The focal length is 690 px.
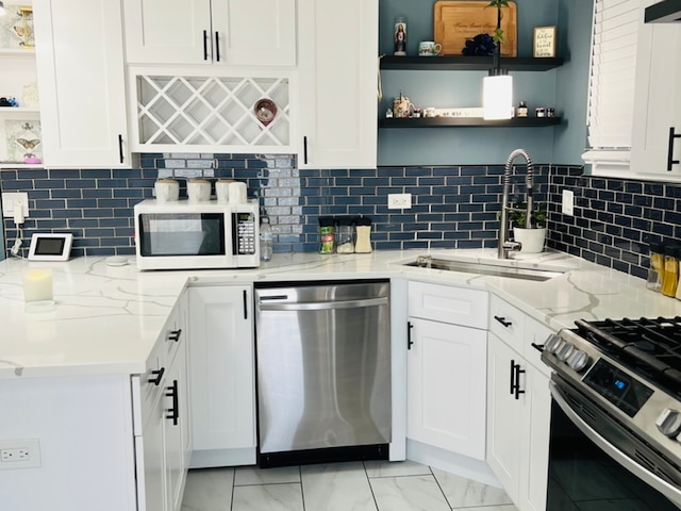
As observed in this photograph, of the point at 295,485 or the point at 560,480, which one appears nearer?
the point at 560,480

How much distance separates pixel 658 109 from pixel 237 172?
2063 mm

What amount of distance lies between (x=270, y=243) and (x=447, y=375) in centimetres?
108

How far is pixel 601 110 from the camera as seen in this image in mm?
2865

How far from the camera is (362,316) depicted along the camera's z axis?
308 cm

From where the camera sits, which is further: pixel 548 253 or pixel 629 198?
pixel 548 253

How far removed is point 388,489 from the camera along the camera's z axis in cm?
301

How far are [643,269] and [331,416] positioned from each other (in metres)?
1.48

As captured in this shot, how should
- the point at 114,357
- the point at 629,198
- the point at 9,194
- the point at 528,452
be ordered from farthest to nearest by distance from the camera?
1. the point at 9,194
2. the point at 629,198
3. the point at 528,452
4. the point at 114,357

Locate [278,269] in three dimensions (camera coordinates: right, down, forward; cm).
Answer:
(-28, 7, 313)

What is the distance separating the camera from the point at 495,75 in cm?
320

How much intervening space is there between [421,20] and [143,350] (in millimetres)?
2433

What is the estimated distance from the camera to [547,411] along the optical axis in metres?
2.28

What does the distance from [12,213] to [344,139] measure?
172 cm

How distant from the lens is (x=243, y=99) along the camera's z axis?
3.40m

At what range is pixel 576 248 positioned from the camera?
3381 mm

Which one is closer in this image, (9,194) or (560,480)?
(560,480)

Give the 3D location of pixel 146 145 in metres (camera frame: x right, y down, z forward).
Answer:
(-0.91, -0.52, 3.22)

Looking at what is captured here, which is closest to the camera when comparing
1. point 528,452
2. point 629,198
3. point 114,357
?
point 114,357

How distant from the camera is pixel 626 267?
295cm

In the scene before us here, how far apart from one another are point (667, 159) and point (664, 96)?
0.68 ft

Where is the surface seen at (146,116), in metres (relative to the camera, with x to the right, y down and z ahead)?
(-0.94, -0.67, 3.34)

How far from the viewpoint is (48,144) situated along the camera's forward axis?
3.13 m
